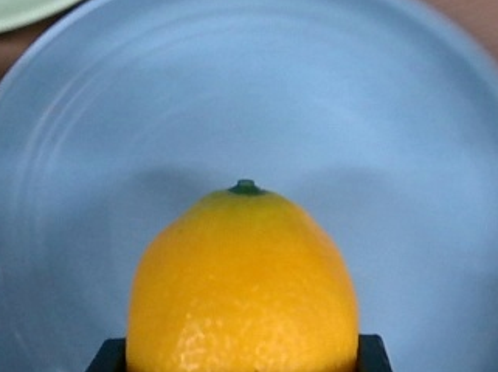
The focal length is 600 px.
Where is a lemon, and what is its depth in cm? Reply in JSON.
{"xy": [241, 299], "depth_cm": 12.8}
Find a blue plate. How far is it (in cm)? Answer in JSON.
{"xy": [402, 129], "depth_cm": 19.5}
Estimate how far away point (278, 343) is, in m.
0.126
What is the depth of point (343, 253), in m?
0.208
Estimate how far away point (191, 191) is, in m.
0.204
